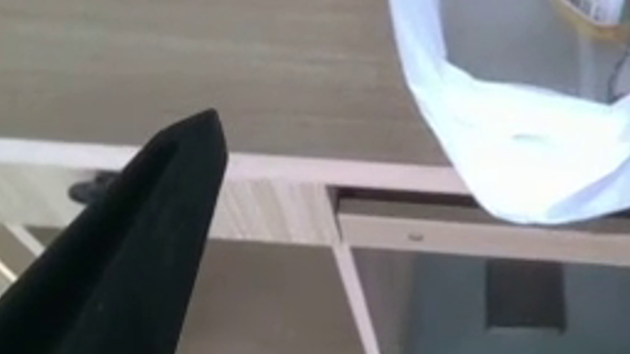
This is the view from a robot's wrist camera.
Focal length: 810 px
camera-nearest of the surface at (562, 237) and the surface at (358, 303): the surface at (562, 237)
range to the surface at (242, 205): 0.596 m
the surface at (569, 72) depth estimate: 0.511 m
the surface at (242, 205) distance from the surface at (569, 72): 0.245 m
